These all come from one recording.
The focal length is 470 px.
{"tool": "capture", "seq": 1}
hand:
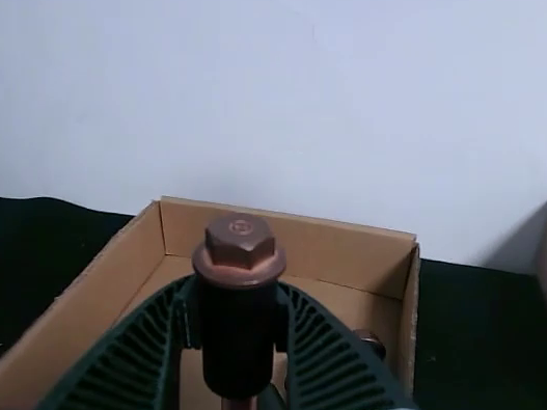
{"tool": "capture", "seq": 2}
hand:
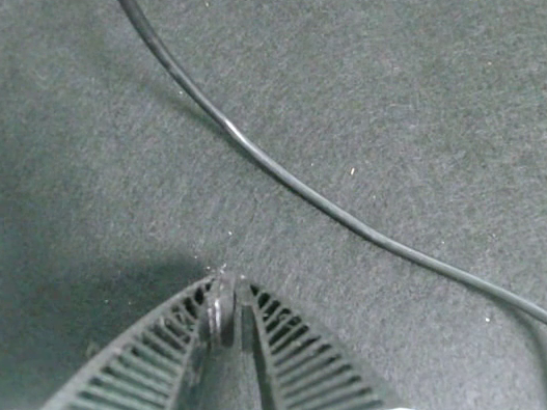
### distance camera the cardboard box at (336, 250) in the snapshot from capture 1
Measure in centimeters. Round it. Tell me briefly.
Depth: 26 centimetres.

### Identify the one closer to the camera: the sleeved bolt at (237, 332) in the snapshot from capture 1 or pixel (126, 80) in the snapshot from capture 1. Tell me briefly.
The sleeved bolt at (237, 332) in the snapshot from capture 1.

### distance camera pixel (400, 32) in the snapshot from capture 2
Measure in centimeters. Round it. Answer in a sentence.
It's roughly 19 centimetres from the lens.

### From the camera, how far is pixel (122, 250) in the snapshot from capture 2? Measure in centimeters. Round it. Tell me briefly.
About 17 centimetres from the camera.

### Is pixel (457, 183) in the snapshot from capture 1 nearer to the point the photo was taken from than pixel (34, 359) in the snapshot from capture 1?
No

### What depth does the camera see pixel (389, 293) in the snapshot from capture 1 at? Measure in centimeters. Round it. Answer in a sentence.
That's 26 centimetres.

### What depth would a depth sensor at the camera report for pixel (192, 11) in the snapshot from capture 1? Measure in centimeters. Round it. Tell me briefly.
Roughly 25 centimetres.

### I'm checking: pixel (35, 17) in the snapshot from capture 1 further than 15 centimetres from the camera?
Yes

